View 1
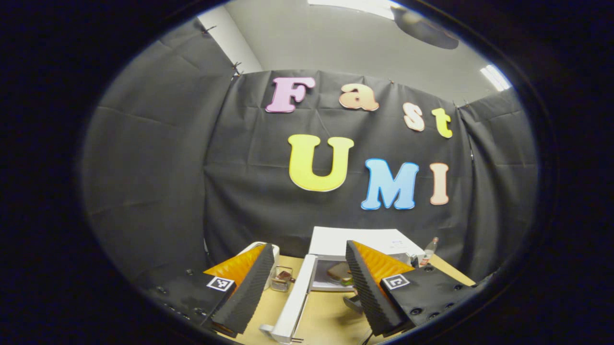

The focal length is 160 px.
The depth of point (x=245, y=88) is 82.1cm.
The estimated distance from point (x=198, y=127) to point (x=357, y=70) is 238.1cm.
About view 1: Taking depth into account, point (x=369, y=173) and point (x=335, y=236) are 42.2cm apart.
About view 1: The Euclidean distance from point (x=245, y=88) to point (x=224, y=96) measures 16.0cm.
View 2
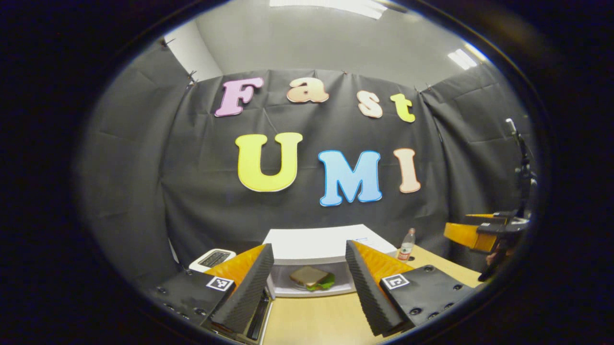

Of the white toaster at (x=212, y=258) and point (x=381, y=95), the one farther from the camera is point (x=381, y=95).
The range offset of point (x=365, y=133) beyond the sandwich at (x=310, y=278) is 35.3cm.
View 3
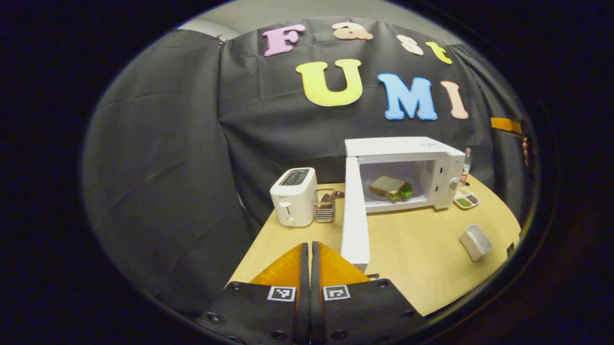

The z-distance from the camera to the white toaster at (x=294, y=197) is 47.5cm.
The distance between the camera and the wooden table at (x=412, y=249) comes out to 33.2cm.
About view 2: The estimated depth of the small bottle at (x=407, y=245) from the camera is 53.0cm.
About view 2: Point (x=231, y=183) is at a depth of 67.6cm.
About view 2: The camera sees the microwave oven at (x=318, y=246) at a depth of 43.4cm.
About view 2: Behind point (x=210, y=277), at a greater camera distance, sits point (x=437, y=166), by 72.2cm.
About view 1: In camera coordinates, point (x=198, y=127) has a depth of 65.2cm.
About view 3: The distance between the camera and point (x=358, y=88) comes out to 62.3cm.
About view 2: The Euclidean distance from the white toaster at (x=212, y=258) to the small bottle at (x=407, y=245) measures 82.9cm.
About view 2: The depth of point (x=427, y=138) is 84.6cm.
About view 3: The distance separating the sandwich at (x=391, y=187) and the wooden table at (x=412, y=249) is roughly 30.4cm.
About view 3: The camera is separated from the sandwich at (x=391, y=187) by 55.8cm.
